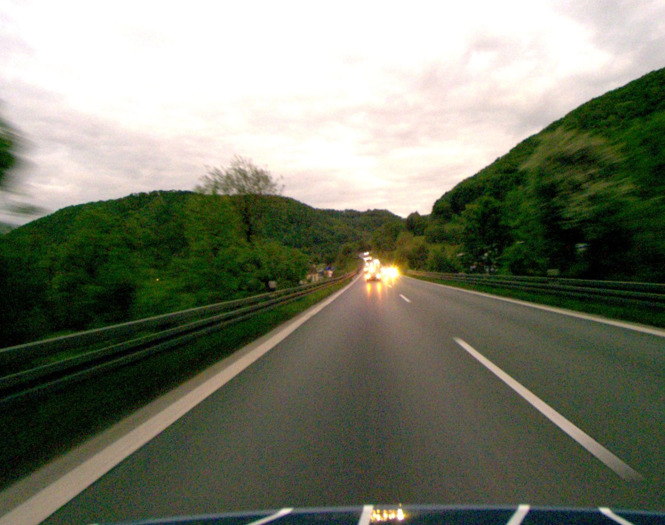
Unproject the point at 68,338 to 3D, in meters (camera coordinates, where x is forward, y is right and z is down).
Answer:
(13.65, -7.39, 2.18)

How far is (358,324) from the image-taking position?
14.0 meters

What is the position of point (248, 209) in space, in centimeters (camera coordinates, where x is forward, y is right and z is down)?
(4655, -807, -518)

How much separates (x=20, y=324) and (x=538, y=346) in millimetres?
11663

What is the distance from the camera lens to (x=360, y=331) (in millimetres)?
12213

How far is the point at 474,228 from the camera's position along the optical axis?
50.7 metres

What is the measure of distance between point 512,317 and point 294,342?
6861 millimetres

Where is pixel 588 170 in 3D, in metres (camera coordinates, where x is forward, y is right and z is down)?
(22.90, 13.29, -4.74)

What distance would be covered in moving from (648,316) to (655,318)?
1.62 ft

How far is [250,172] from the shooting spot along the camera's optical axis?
52.6m

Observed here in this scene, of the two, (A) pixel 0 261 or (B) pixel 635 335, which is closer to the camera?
(B) pixel 635 335

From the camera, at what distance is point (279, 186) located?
148ft

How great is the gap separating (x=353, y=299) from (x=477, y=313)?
1162 centimetres

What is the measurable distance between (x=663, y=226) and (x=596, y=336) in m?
9.57

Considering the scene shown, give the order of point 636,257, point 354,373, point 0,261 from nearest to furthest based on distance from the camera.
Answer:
1. point 354,373
2. point 0,261
3. point 636,257

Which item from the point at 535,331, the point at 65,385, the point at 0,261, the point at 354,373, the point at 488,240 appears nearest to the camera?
the point at 65,385

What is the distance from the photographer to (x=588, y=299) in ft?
43.9

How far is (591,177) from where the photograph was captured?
22427 mm

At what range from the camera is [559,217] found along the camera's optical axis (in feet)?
73.9

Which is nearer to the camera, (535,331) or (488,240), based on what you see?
(535,331)

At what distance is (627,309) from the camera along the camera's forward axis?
11.9 metres

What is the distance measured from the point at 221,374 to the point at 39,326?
684 cm

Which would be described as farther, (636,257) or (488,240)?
(488,240)
